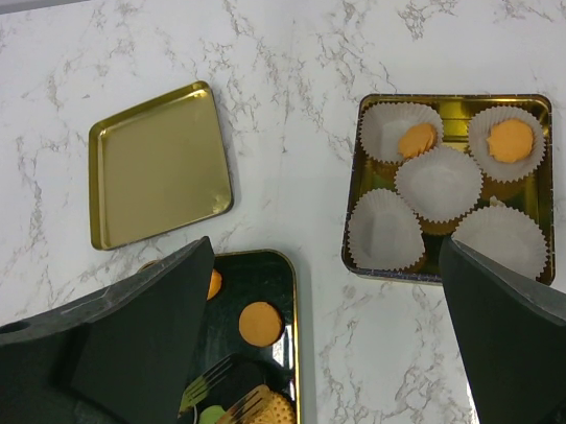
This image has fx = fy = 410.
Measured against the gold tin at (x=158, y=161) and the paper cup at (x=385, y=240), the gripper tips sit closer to the paper cup.
